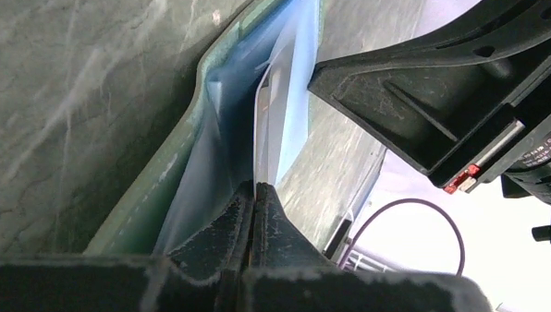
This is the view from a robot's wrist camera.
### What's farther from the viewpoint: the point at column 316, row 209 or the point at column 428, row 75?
The point at column 316, row 209 lies farther out.

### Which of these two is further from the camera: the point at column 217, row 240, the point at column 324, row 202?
I'd go with the point at column 324, row 202.

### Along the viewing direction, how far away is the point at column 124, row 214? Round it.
Roughly 11 centimetres.

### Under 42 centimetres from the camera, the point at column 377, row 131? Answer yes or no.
yes

